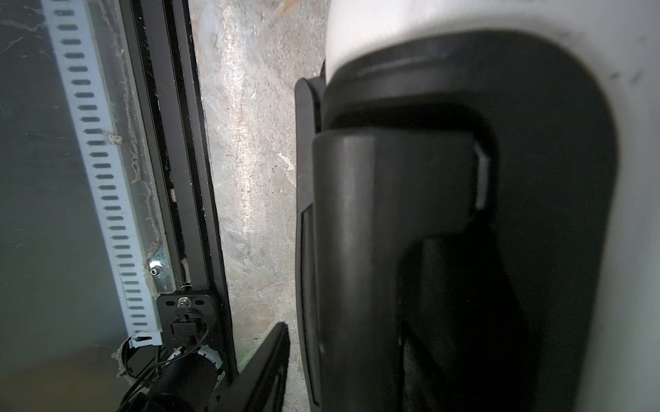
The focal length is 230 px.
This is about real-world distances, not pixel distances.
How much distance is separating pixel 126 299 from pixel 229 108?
0.848 feet

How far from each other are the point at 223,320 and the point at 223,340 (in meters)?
0.025

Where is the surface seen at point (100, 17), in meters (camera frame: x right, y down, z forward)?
(-0.220, -0.164, 0.217)

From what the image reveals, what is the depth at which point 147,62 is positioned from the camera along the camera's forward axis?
9.14 inches

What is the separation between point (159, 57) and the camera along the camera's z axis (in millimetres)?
229

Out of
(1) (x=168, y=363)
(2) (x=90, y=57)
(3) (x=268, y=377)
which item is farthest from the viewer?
(1) (x=168, y=363)

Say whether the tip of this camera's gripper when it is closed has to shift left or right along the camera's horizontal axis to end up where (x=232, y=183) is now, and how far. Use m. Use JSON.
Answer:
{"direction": "left", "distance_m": 0.115}

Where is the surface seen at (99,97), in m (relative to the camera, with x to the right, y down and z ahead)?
(-0.238, -0.101, 0.233)

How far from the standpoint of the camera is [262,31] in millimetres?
225

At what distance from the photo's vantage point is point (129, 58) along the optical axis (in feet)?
0.742

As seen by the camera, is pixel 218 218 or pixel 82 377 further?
pixel 82 377

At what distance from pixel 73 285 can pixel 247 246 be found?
21.9 centimetres

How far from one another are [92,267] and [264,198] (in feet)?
0.738

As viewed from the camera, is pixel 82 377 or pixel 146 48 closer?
pixel 146 48

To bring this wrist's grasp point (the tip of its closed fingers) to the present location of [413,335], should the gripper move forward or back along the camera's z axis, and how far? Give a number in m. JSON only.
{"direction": "back", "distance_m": 0.039}

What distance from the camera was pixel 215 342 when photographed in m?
0.306

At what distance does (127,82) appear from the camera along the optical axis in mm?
230

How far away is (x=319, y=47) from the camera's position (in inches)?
9.06

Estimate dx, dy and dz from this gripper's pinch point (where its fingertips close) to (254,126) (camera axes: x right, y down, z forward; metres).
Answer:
(-0.086, -0.128, 0.150)

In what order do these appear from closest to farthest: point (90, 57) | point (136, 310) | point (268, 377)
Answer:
1. point (268, 377)
2. point (90, 57)
3. point (136, 310)

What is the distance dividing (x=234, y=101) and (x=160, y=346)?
289 mm

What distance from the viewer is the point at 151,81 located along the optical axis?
0.783 feet

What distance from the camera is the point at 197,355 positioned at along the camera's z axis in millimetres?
285

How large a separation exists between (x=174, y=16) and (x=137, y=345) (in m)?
0.365

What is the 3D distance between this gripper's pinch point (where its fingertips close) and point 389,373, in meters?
0.042

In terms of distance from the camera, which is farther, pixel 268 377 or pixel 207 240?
pixel 207 240

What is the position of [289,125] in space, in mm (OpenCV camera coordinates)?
(-48, -79, 247)
